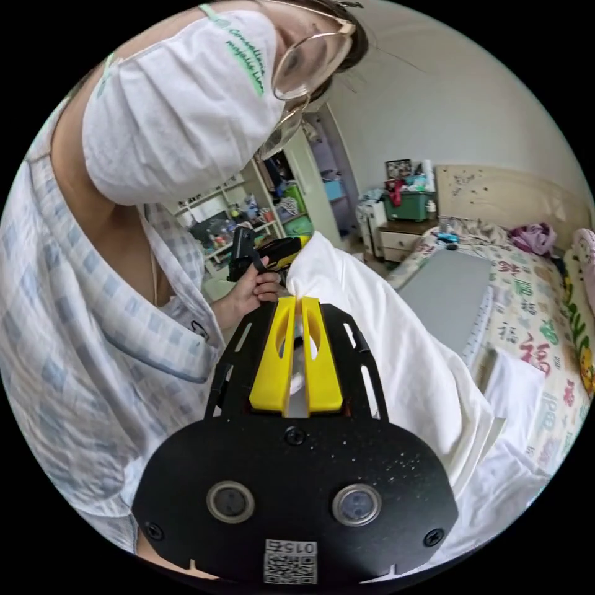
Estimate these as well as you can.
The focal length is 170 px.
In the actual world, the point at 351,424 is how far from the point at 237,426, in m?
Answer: 0.037 m
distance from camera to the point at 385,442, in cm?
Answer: 4.0 cm
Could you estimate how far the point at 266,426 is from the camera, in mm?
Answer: 46 mm
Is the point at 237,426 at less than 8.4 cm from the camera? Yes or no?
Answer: yes
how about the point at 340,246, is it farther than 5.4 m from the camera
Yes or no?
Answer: no
